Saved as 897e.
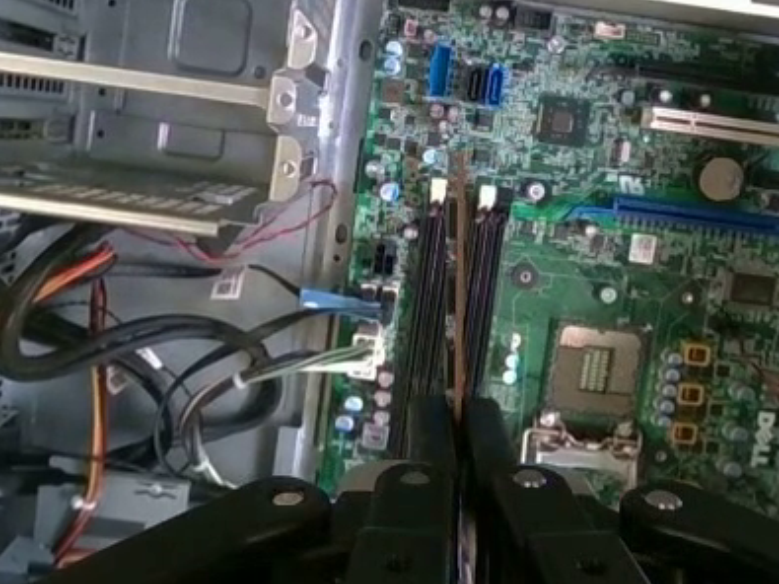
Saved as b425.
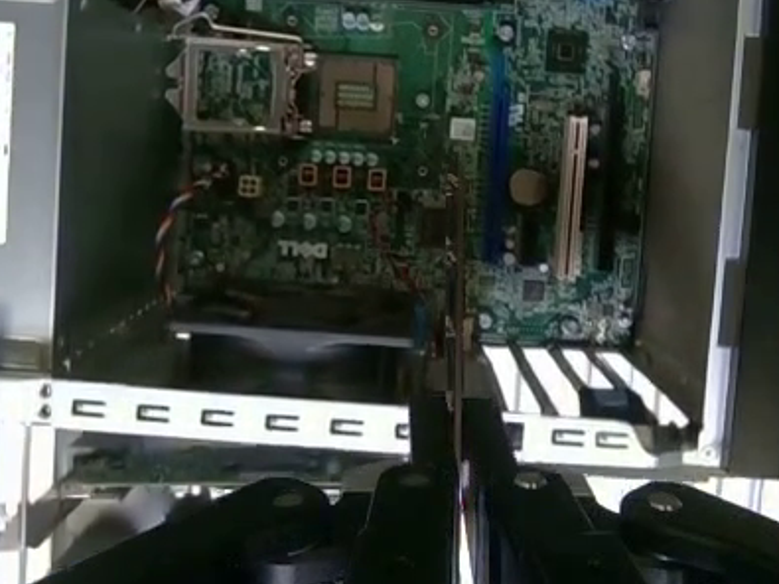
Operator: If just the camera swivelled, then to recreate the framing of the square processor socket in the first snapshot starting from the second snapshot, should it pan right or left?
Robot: left
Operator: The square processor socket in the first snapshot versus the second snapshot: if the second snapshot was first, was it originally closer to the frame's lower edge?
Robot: no
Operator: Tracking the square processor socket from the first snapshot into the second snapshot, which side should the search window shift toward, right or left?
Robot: left
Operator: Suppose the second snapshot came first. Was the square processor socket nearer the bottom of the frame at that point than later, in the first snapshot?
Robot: no
